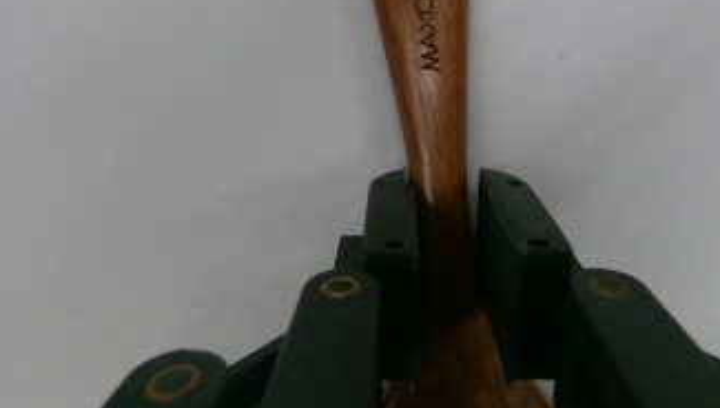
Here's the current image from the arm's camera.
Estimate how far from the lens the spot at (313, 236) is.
Maybe 112 millimeters.
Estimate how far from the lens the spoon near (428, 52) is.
Maybe 85 millimeters.
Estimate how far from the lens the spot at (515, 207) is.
Maybe 81 millimeters.
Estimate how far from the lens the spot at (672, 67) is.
Maybe 105 millimeters.
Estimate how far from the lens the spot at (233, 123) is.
Maybe 113 millimeters.
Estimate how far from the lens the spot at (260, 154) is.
Maybe 112 millimeters.
